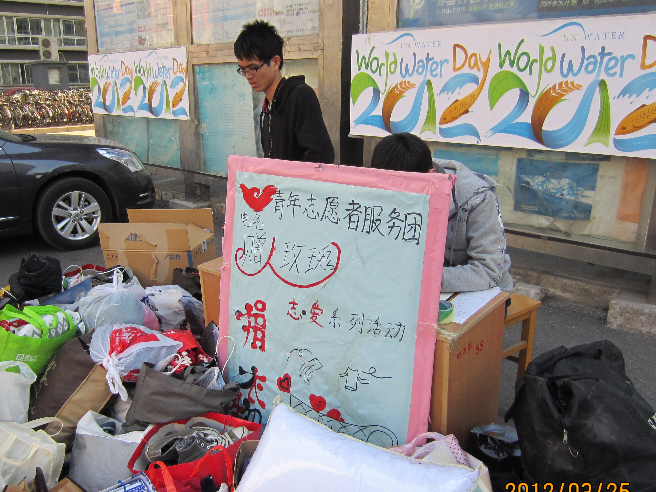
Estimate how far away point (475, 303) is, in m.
2.223
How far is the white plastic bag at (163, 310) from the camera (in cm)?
328.7
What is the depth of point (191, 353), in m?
2.662
